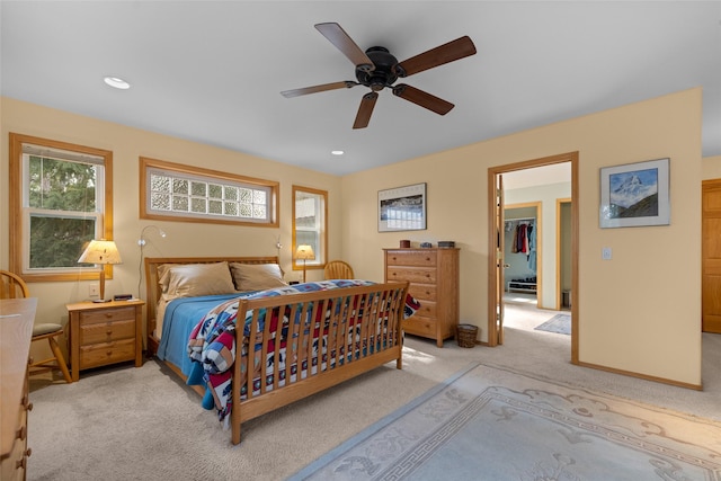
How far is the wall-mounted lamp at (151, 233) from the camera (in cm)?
356.4
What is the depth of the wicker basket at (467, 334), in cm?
378.9
